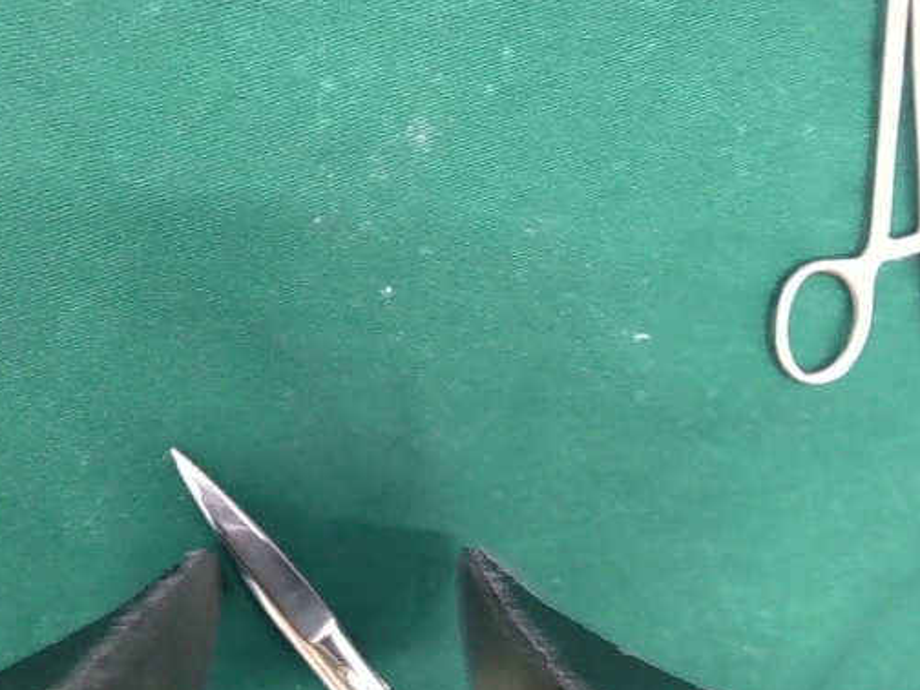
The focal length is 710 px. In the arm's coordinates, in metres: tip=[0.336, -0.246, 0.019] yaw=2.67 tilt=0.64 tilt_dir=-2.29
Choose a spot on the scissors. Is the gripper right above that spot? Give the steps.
Scissors: at (855, 272)
Spot straight below the gripper: (333, 544)
Gap right in the picture: about 0.123 m
Gap up in the picture: about 0.060 m
Picture right, in the arm's axes = (cos(yaw), sin(yaw)) = (cos(2.67), sin(2.67)) = (-0.891, 0.454)
Picture up, in the arm's axes = (-sin(yaw), cos(yaw)) = (-0.454, -0.891)
Move = gap right * picture right + gap up * picture up = 0.123 * (-0.891, 0.454) + 0.060 * (-0.454, -0.891) = (-0.137, 0.002) m
Goal = tip + move = (0.336, -0.246) + (-0.137, 0.002) = (0.199, -0.244) m
Length of the move = sqrt((-0.137)^2 + 0.002^2) = 0.137 m
Lined up (within 0.02 m)? 0.137 >= 0.02, so no
